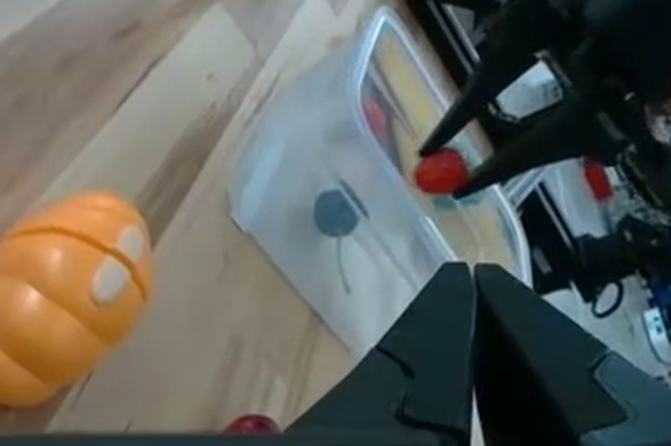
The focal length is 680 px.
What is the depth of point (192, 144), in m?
0.30
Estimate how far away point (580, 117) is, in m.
0.32
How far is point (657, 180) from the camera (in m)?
0.34
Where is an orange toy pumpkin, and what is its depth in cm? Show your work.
Location: (59, 296)
Edge pixels: (1, 242), (105, 353)
Size in pixels = √((105 - 1)² + (353 - 242)²) = 152 px
Physical size ≈ 4.3 cm
Depth = focal length × physical size / size in pixels = 680 × 4.3 / 152 = 19.2 cm
